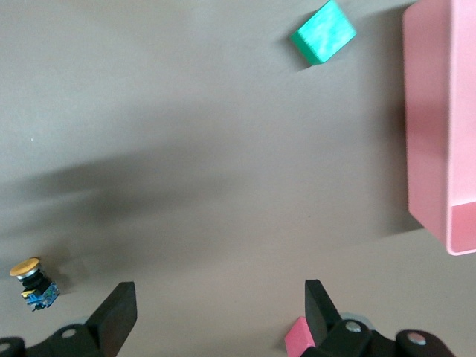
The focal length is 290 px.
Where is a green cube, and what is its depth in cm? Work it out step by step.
Position in the image: (328, 31)
Edge pixels: (310, 19), (338, 50)
Size in the image = √((338 − 310)² + (50 − 19)²) = 42 px
Physical size ≈ 4.7 cm
Depth = focal length × physical size / size in the image = 290 × 4.7 / 42 = 32.5 cm
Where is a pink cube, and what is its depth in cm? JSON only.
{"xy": [298, 340], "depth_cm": 49.5}
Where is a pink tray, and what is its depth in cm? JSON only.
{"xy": [439, 26], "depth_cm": 30.2}
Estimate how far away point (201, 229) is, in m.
0.456
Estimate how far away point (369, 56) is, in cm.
37.9
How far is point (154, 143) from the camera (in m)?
0.408
